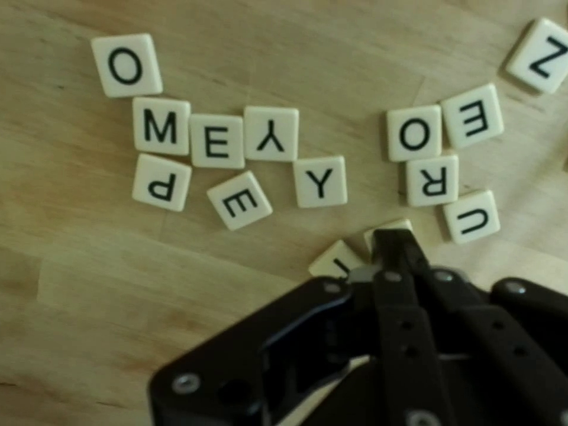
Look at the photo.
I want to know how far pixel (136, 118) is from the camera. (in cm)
15.3 cm.
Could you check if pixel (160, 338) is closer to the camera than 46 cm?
Yes.
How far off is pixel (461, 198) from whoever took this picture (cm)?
16.1 cm.
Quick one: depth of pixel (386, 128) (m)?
0.154 m.
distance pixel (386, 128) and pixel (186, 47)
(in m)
0.073 m.
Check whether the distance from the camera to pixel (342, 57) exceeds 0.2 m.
No.
